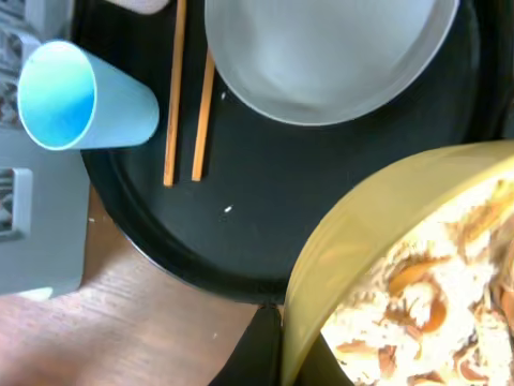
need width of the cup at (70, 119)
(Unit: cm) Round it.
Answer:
7 centimetres
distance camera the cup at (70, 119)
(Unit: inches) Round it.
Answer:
11 inches
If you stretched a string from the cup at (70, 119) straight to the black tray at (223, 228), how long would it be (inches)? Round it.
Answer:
6 inches
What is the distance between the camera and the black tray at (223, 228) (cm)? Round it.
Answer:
30 centimetres
